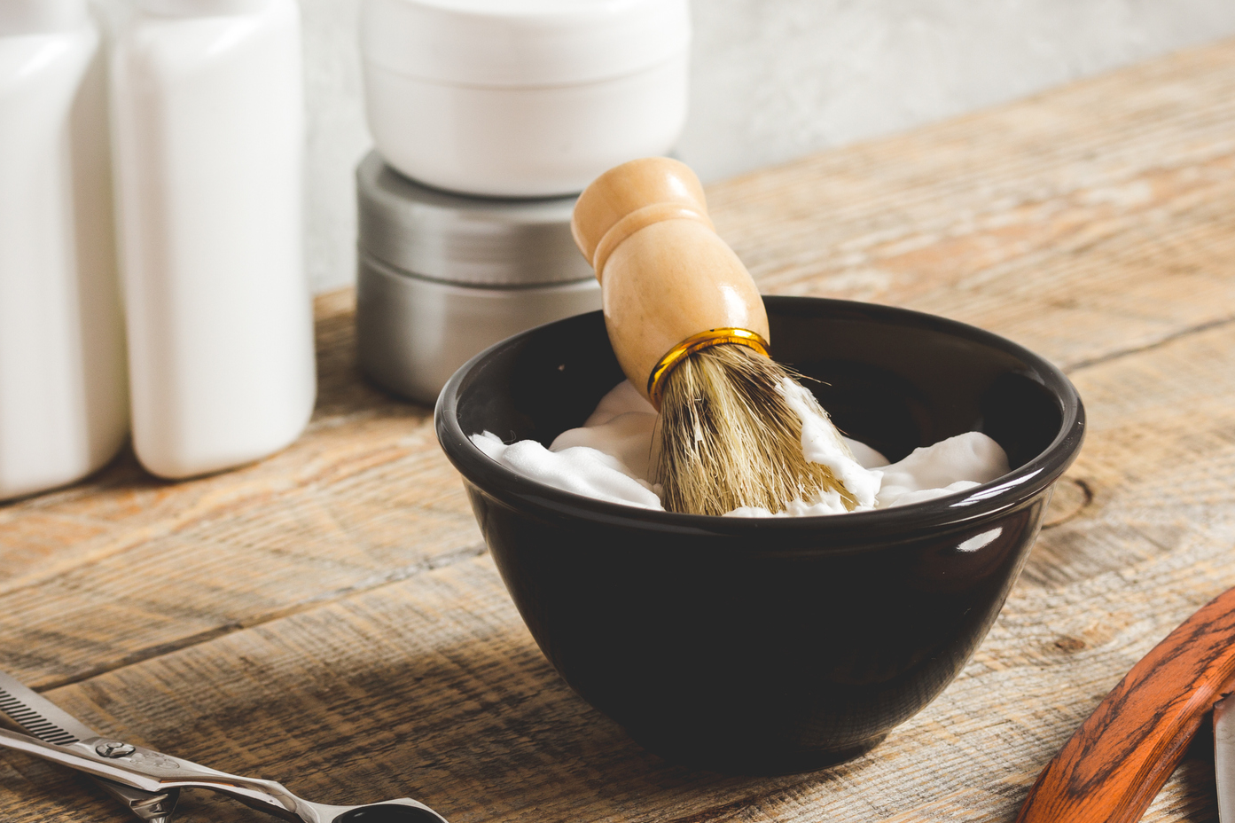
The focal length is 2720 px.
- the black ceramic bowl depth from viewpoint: 50.8 cm
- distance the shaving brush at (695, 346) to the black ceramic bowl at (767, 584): 7.0 cm
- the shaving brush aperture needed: 3.1 cm
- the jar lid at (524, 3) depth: 69.8 cm
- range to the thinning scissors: 54.6 cm
